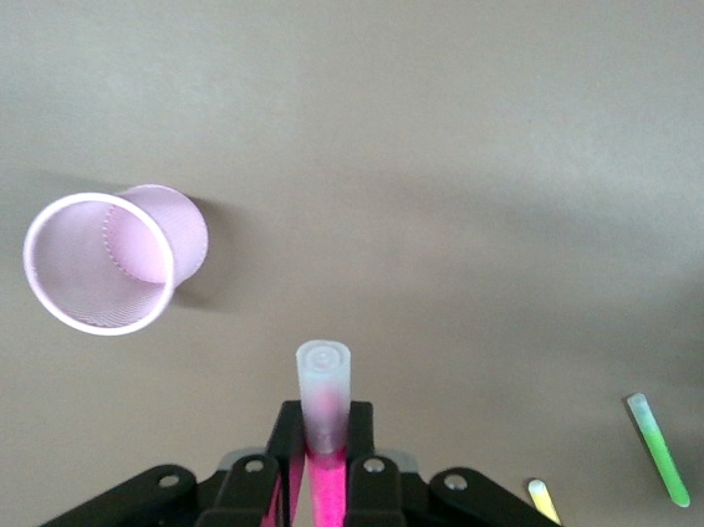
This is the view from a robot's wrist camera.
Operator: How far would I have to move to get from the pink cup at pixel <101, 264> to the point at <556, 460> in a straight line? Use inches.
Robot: 17.2 inches
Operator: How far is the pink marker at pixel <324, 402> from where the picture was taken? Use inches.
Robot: 5.7 inches
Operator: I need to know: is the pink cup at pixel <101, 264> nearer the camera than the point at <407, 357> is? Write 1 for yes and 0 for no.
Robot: 1
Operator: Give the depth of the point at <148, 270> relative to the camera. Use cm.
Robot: 38.6 centimeters
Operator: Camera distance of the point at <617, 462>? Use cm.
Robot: 45.6 centimeters
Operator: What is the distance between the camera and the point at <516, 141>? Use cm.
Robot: 37.6 centimeters
